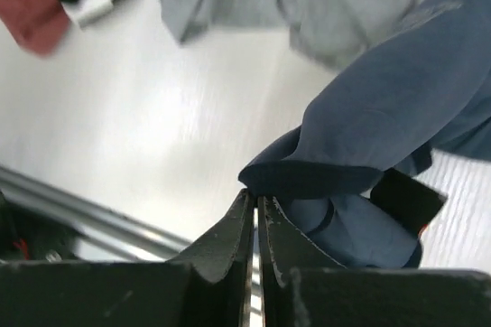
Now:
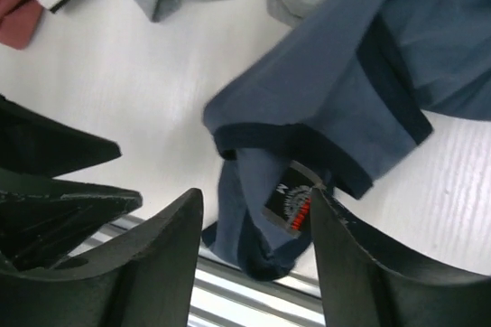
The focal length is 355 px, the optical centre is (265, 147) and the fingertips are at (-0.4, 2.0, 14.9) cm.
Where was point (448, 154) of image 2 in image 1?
[444, 187]
